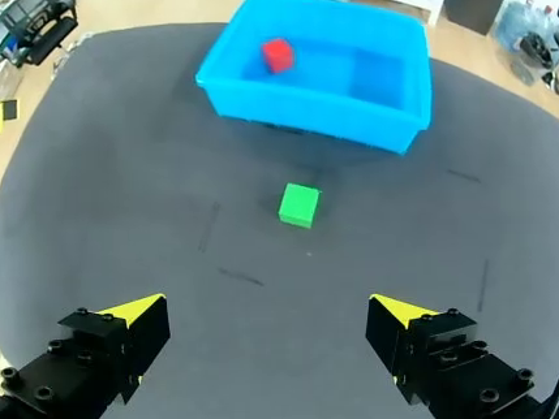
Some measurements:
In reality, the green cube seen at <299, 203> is 30 millimetres wide.
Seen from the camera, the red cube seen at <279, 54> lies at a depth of 294 millimetres.
